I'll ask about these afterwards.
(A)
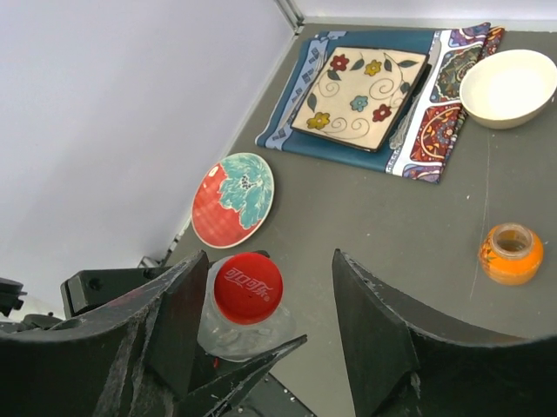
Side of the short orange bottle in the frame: right.
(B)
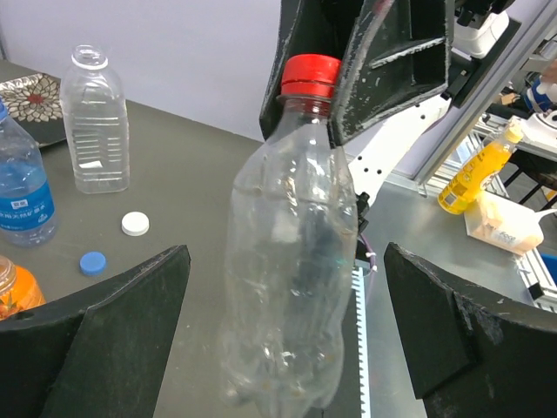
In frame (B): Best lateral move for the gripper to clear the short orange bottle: right.
